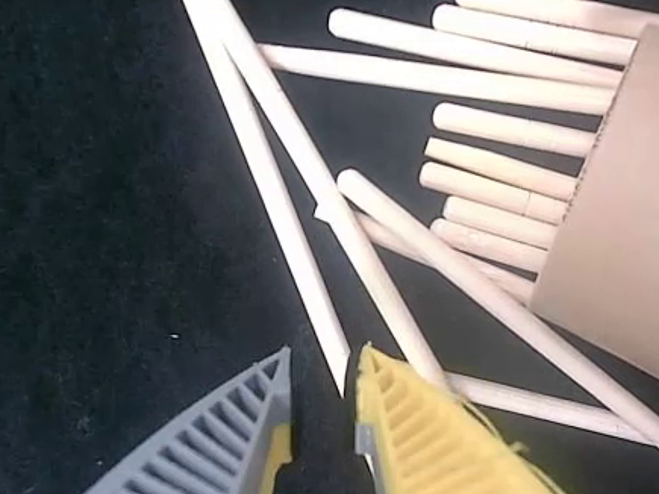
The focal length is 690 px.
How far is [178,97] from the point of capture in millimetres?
155

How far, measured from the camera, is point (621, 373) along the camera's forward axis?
15.2 centimetres

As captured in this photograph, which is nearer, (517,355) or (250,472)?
(250,472)

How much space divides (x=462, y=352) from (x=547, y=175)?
44mm

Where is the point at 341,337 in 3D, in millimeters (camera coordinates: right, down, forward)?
(3, 20, 154)

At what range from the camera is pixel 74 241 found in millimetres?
159

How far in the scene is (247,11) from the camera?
15.2 centimetres

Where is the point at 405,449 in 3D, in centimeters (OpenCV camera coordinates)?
(1.2, 3.3, 11.1)

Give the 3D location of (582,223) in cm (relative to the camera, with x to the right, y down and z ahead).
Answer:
(3.8, -0.4, 10.1)

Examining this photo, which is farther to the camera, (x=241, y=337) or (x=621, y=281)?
(x=241, y=337)

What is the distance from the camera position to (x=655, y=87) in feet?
0.33

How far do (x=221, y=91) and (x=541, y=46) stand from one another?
6.9cm

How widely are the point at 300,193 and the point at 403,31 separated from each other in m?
0.04

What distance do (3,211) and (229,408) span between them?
0.08 m

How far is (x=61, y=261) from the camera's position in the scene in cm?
16.0

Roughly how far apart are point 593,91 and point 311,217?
66mm

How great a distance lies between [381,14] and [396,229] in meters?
0.05

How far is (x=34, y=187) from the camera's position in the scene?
15.9 cm

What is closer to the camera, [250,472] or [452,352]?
[250,472]

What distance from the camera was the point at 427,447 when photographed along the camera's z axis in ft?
0.36

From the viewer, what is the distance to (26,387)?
6.42 inches
